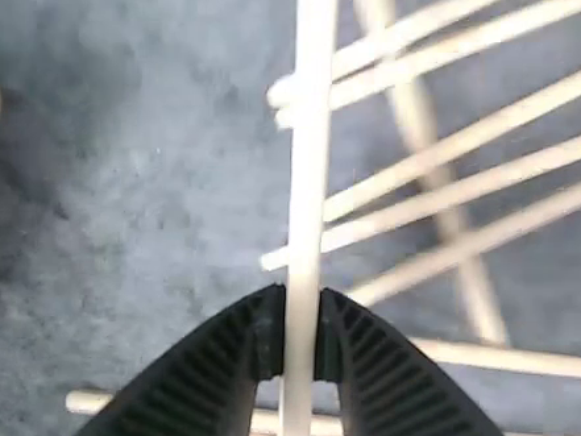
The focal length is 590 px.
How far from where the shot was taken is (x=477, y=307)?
16.8cm

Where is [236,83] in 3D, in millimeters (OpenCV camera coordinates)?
(-14, -35, 154)

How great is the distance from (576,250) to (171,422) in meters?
0.12

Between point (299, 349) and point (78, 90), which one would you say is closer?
point (299, 349)

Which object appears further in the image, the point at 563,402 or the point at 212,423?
the point at 563,402

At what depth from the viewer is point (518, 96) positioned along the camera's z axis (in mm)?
149

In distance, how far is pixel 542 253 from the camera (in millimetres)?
164

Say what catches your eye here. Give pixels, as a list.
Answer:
- single chopstick [308, 119]

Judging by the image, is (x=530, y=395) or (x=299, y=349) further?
(x=530, y=395)

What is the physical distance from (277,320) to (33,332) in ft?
0.32

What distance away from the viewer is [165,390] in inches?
3.82

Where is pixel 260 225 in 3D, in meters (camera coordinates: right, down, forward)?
(-0.008, 0.002, 0.168)

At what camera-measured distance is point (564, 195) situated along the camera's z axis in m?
0.16

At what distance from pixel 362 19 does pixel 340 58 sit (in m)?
0.01

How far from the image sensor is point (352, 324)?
4.76 inches

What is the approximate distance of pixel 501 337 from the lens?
17.2 cm

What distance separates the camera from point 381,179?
0.15 m

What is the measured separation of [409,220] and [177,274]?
0.224 ft
